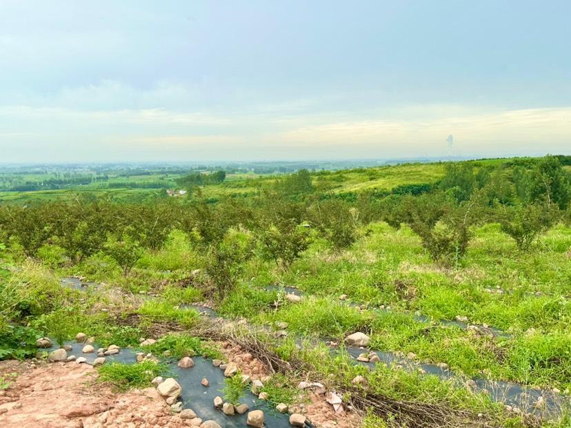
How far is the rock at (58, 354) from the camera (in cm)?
594.1
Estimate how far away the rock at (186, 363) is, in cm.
585.2
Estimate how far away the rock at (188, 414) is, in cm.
462.5
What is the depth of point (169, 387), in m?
5.023
